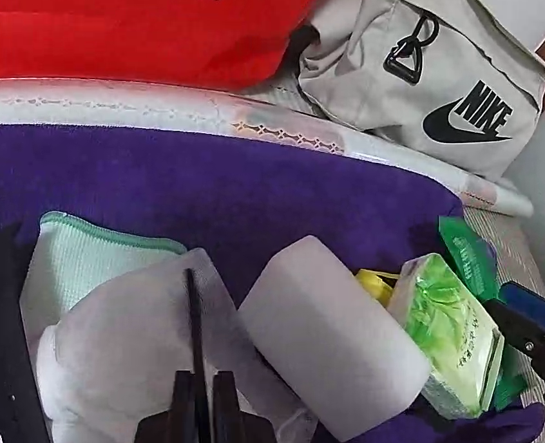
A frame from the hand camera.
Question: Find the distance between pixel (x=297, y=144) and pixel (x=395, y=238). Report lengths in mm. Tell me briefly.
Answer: Roughly 99 millimeters.

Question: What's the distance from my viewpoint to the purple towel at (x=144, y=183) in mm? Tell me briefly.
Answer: Roughly 184 millimeters from the viewpoint.

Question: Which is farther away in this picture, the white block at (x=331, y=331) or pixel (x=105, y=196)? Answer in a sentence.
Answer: Pixel (x=105, y=196) lies farther out.

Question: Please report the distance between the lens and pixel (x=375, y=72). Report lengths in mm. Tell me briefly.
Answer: 291 millimeters or so.

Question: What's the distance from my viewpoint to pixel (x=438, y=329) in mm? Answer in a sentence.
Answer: I'd estimate 168 millimeters.

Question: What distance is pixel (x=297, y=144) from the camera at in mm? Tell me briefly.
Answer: Roughly 239 millimeters.

